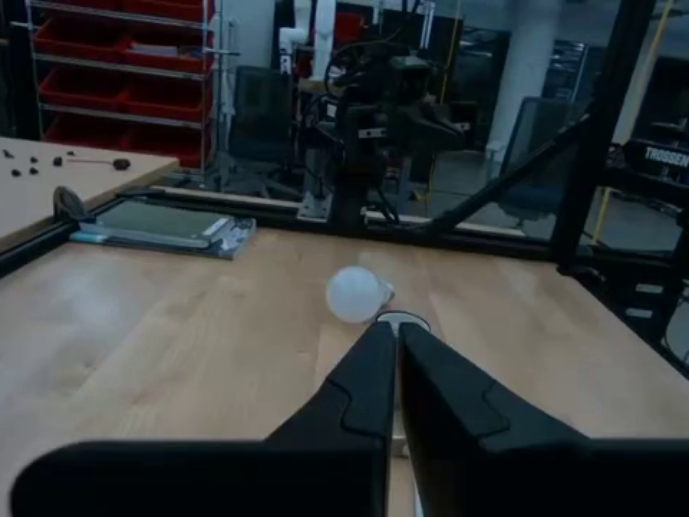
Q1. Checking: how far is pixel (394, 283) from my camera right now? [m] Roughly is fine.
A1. Looks like 0.6 m.

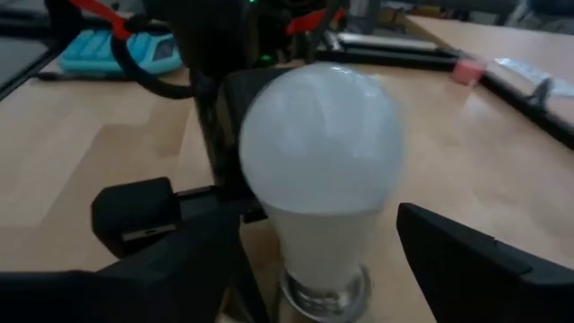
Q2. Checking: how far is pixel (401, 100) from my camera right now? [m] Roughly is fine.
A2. Looks like 0.4 m.

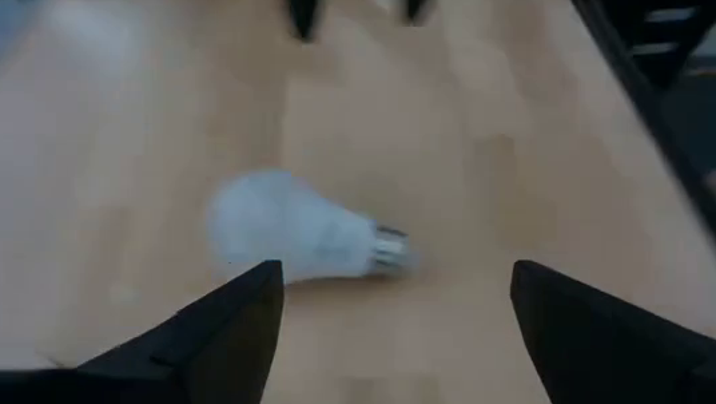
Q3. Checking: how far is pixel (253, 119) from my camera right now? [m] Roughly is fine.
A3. Looks like 0.3 m.

